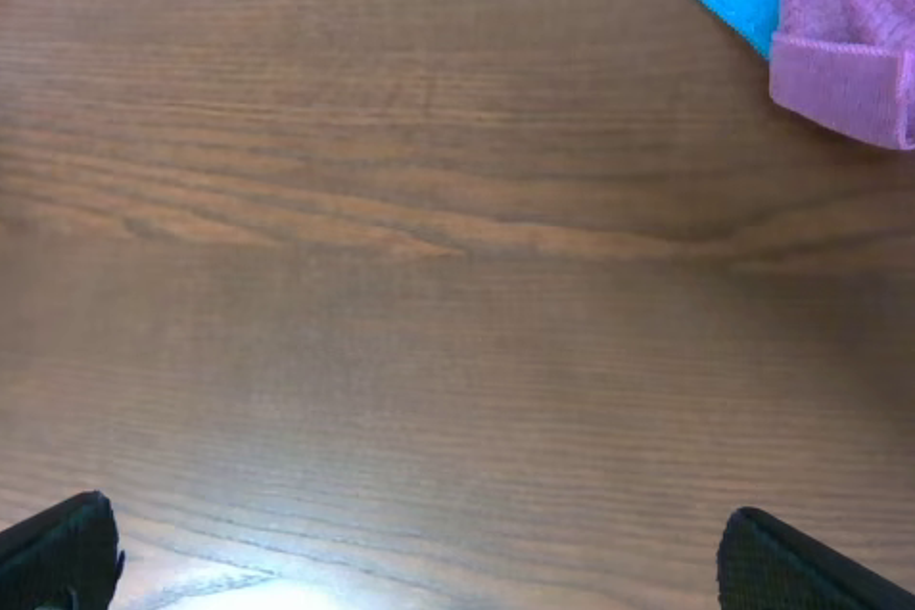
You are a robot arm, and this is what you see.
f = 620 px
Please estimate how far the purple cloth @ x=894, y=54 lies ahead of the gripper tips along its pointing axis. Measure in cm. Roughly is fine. 26
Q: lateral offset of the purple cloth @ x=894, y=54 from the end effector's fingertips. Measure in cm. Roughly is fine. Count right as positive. 23
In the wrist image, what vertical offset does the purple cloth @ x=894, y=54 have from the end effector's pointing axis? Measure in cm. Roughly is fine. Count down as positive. -7
